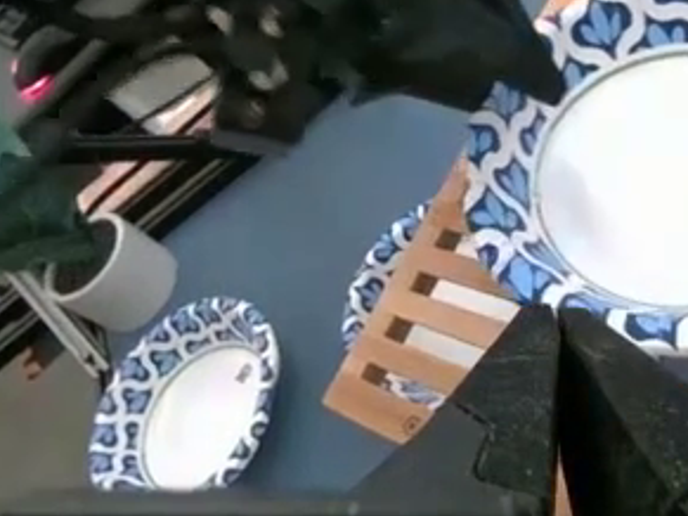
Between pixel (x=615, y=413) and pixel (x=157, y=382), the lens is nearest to pixel (x=615, y=413).
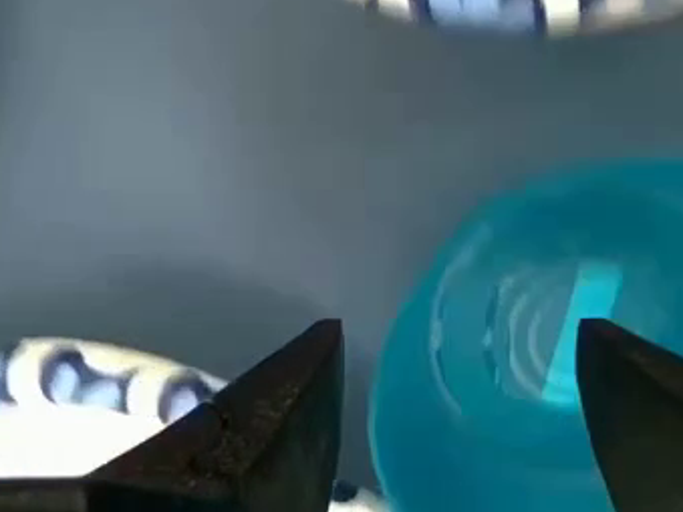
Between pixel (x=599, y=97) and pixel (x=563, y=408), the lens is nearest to pixel (x=599, y=97).
